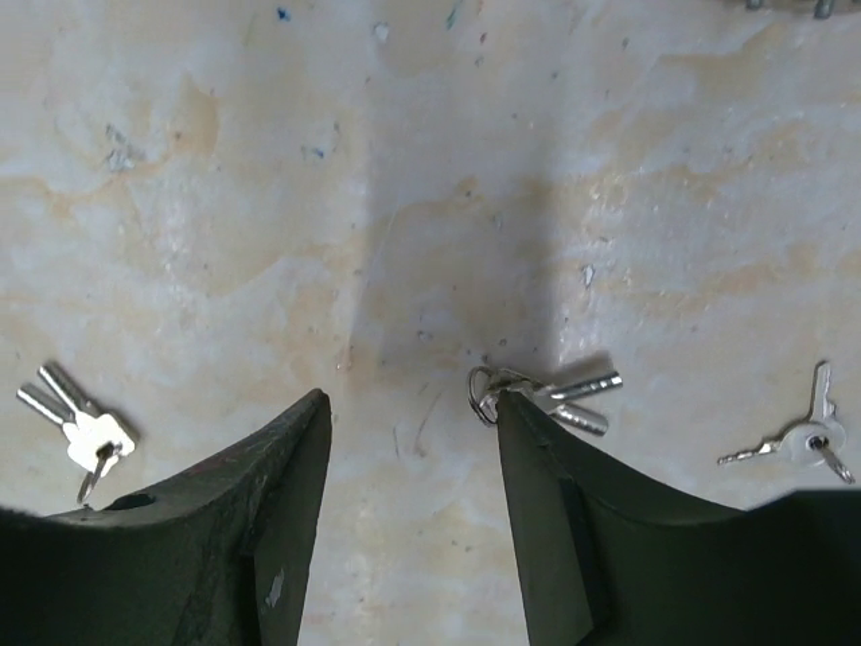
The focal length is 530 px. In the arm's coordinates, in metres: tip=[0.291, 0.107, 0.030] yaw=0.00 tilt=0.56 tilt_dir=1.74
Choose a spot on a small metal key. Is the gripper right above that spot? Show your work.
Small metal key: pixel (90, 429)
Where the gripper would land: (424, 372)
Error right in the picture ≈ -0.119 m
Error up in the picture ≈ -0.029 m
Picture right, in the arm's axes = (cos(yaw), sin(yaw)) = (cos(0.00), sin(0.00)) = (1.000, 0.000)
Picture up, in the arm's axes = (-sin(yaw), cos(yaw)) = (0.000, 1.000)
Move = error right × picture right + error up × picture up = -0.119 × (1.000, 0.000) + (-0.029) × (0.000, 1.000) = (-0.119, -0.029) m
Target = tip + move = (0.291, 0.107) + (-0.119, -0.029) = (0.172, 0.078) m
Length of the move = √((-0.119)² + (-0.029)²) = 0.122 m
Lined up (within 0.02 m)? 0.122 ≥ 0.02, so no
